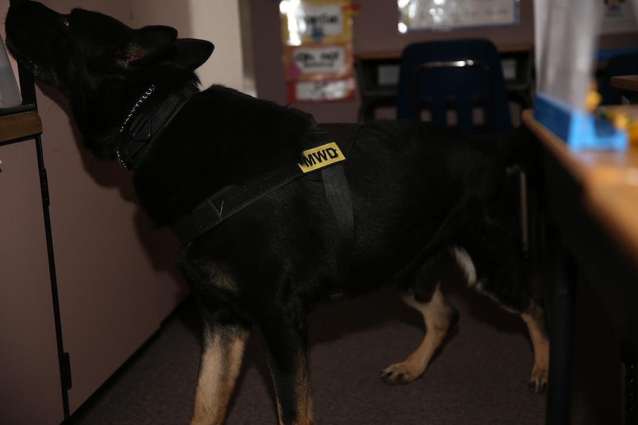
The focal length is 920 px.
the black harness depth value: 1.80m
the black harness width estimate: 0.31m
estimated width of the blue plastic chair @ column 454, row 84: 0.36m
